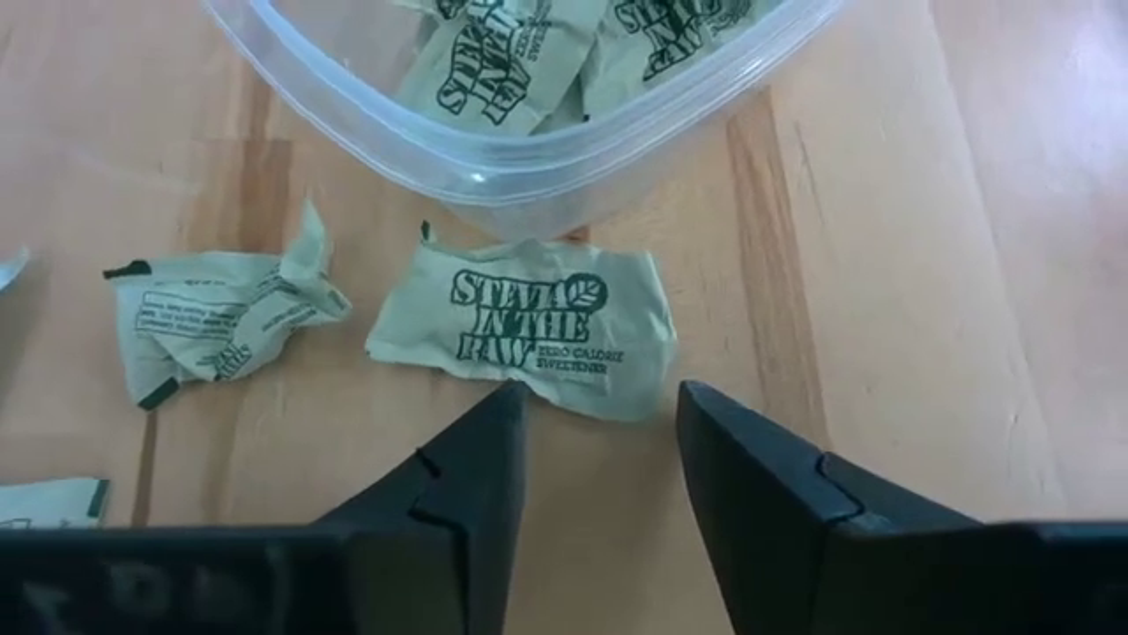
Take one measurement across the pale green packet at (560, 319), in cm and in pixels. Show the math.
Real size: about 5.5 cm
Endpoints: (405, 279), (674, 349)
Size in pixels = sqrt((674 - 405)^2 + (349 - 279)^2) = 278 px
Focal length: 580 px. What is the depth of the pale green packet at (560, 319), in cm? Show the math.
Distance from the camera = focal length * real size / size in pixels = 580 * 5.5 / 278 = 11.5 cm
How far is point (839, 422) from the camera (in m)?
0.111
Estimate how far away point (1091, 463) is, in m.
0.109
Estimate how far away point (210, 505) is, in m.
0.104
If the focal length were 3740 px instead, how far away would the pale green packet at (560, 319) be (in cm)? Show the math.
Distance from the camera = focal length * real size / size in pixels = 3740 * 5.5 / 278 = 74.0 cm
